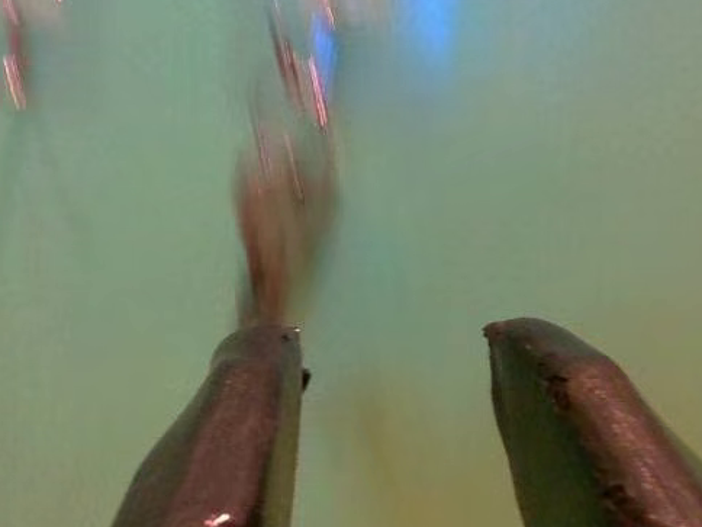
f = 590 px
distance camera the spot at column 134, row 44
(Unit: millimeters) 149
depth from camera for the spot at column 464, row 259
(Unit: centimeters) 14.0
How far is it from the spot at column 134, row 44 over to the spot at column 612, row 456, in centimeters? 14.1
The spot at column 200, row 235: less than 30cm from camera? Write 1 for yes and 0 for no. 1
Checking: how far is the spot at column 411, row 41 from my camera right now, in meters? 0.139
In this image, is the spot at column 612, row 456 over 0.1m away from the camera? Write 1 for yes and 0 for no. 0
